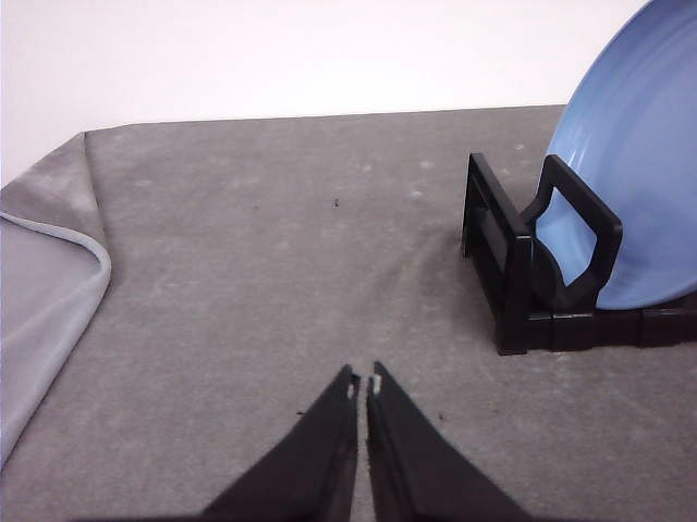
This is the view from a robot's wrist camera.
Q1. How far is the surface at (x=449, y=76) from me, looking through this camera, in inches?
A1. 26.9in

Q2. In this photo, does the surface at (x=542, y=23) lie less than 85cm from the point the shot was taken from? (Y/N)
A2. Y

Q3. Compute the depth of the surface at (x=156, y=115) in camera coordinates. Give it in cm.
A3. 71.2cm

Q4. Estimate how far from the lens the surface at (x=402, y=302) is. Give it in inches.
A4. 13.2in

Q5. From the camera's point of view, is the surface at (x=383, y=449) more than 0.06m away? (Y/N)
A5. Y

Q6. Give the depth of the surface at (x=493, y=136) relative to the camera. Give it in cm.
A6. 60.1cm

